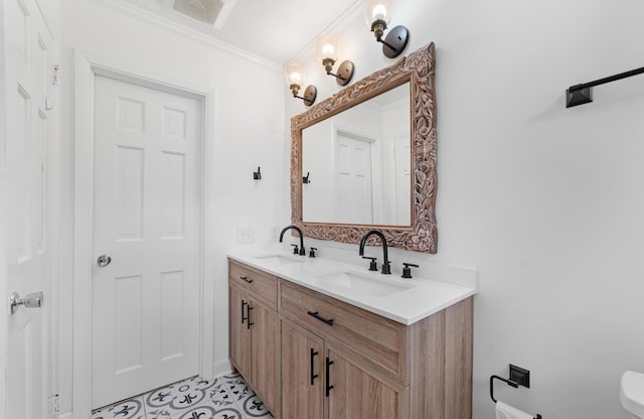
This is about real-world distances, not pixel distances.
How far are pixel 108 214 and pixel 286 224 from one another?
1.20 metres

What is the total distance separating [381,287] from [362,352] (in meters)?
0.44

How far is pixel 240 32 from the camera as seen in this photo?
6.41 ft

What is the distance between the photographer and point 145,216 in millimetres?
1852

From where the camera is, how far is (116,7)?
1692 mm

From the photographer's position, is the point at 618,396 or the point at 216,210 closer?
the point at 618,396

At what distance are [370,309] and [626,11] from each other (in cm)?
123

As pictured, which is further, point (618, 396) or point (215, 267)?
point (215, 267)

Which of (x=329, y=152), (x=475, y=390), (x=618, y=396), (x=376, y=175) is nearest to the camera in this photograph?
(x=618, y=396)

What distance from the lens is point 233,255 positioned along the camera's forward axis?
6.66ft

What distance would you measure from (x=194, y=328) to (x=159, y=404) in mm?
461

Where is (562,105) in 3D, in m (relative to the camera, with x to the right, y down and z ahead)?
(0.84, -0.36, 0.97)

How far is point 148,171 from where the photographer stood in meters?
1.86

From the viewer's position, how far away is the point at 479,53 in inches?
46.5

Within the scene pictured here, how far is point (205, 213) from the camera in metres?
2.01

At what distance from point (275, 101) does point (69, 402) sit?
239 cm

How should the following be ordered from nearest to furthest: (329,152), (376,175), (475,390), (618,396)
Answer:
(618,396) → (475,390) → (376,175) → (329,152)

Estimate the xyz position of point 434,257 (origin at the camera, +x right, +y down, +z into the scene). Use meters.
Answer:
(0.53, 0.23, 1.33)

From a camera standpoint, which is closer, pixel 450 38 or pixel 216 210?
pixel 450 38

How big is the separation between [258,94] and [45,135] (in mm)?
1361

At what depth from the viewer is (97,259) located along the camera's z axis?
5.57 ft

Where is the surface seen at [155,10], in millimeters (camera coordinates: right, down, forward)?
(-1055, -1259, 1766)

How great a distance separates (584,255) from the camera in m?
0.93
